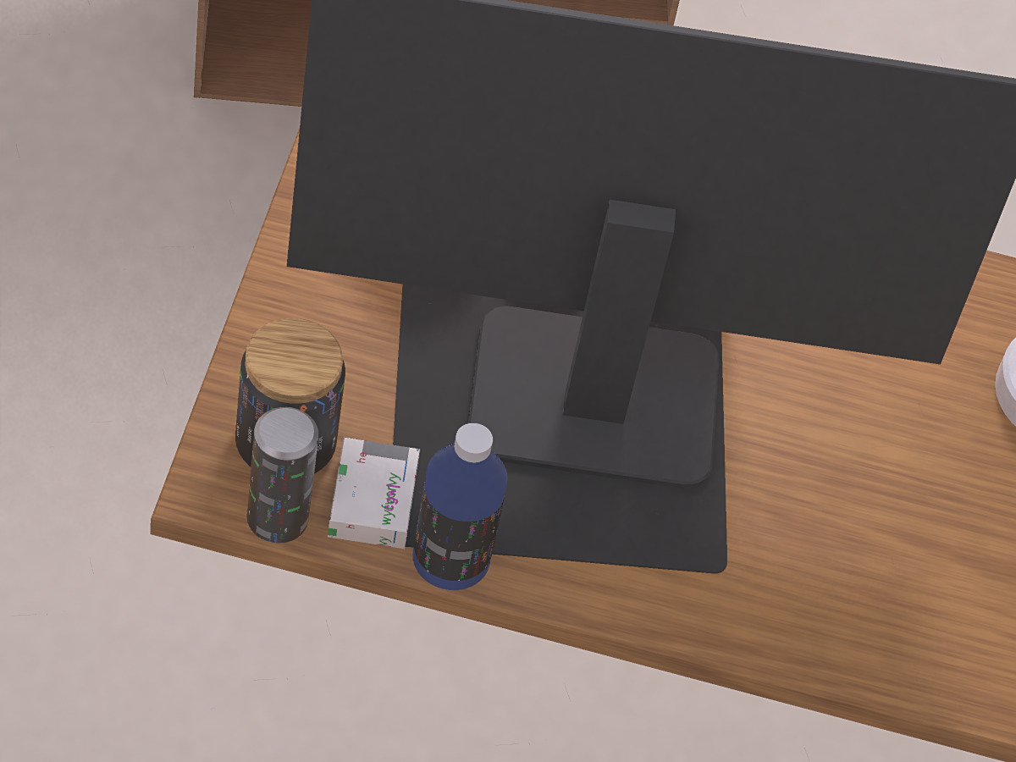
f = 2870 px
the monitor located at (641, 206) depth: 7.7 ft
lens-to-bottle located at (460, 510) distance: 7.7 ft
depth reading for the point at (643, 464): 8.3 ft
